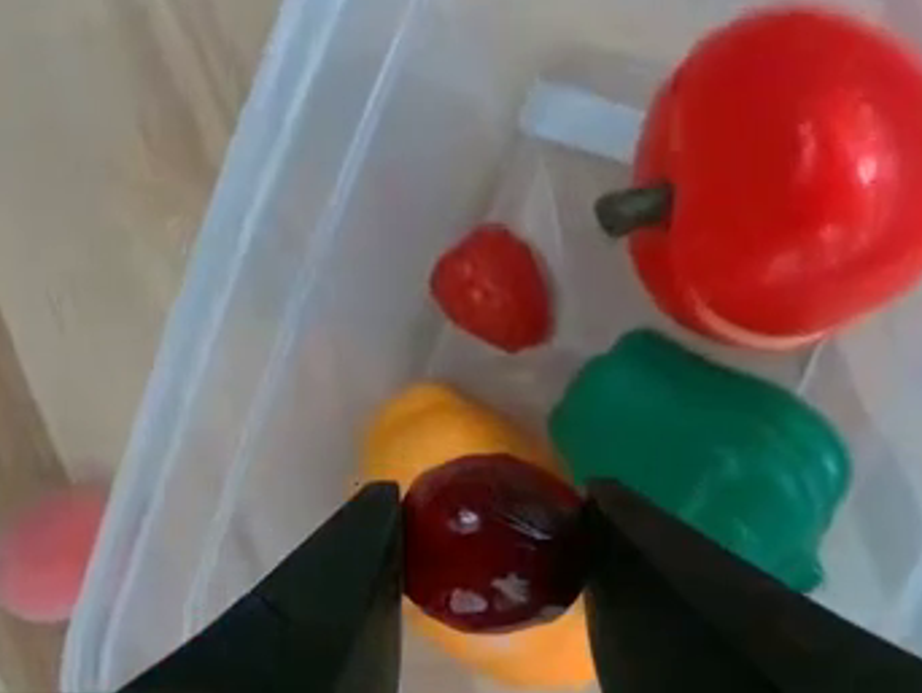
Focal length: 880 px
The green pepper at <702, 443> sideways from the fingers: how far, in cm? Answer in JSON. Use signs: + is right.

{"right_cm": 3.9}

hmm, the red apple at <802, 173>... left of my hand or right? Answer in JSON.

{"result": "right"}

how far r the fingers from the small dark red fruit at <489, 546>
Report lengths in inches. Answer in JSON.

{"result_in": 0.5}

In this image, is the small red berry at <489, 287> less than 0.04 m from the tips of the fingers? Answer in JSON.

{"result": false}

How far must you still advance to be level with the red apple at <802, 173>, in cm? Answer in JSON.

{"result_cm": 4.2}

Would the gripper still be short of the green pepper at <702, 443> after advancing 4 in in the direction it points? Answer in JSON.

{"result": false}

